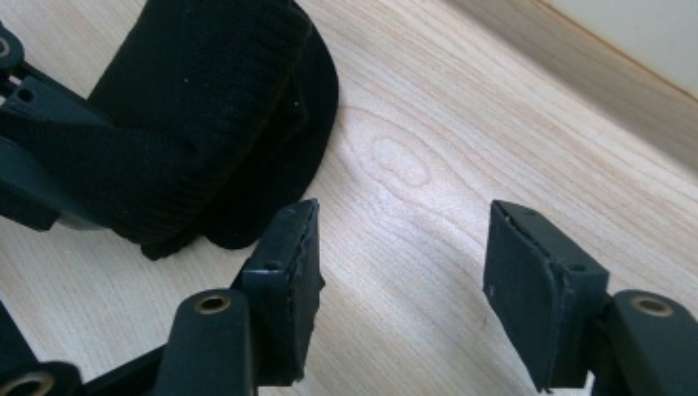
**Question:** Is the cloth at (x=202, y=99) set back farther from the camera than pixel (x=162, y=284)? Return a boolean.
**Answer:** false

**Question:** Give me the range from the camera to pixel (x=23, y=23). (Unit: metres) Reply in plain English.
**Answer:** Pixel (x=23, y=23) lies at roughly 0.19 meters from the camera.

**Question:** Compute the depth of pixel (x=326, y=316) in camera coordinates. (Unit: metres) Reply in plain English.
**Answer:** The depth at pixel (x=326, y=316) is 0.13 meters.

**Question:** What depth would a depth sensor at the camera report for pixel (x=284, y=27)? (Unit: metres) Reply in plain English.
**Answer:** The picture puts pixel (x=284, y=27) at a depth of 0.10 meters.

